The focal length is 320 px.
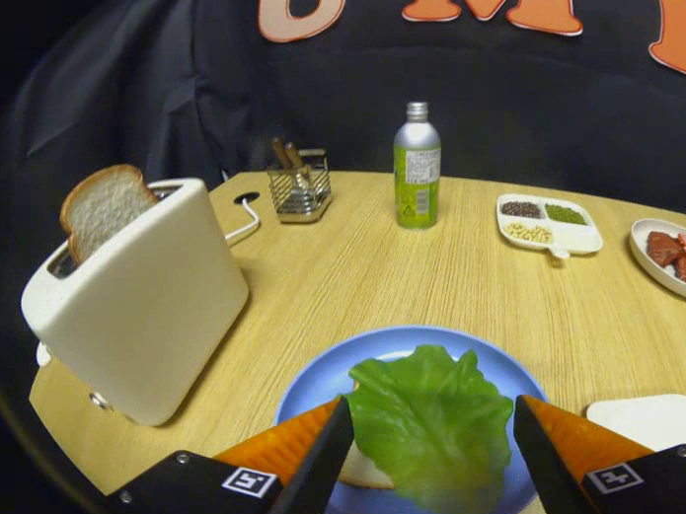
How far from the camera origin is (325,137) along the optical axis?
0.78m

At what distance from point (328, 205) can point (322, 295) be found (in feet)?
0.81

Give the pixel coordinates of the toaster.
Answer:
(139, 306)

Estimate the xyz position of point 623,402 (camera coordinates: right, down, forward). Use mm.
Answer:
(224, 143, 167)

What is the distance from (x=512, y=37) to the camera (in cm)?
41.8

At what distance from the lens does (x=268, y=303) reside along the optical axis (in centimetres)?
35.7

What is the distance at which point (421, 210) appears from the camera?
0.43 meters

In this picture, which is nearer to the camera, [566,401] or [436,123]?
[566,401]

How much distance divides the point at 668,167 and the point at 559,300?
1.774ft

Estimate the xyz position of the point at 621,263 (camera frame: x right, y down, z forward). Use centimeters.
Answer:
(37.3, 0.6, 32.1)

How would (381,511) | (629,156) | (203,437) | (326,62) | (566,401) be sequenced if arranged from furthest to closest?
(326,62), (629,156), (203,437), (566,401), (381,511)

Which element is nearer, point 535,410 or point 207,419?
point 535,410

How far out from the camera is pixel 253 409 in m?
0.24

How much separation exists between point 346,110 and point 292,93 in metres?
0.18

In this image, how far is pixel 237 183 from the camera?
28.33 inches

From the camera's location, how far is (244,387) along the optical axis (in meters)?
0.26

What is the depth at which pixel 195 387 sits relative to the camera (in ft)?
0.88

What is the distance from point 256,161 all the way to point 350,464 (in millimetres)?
999
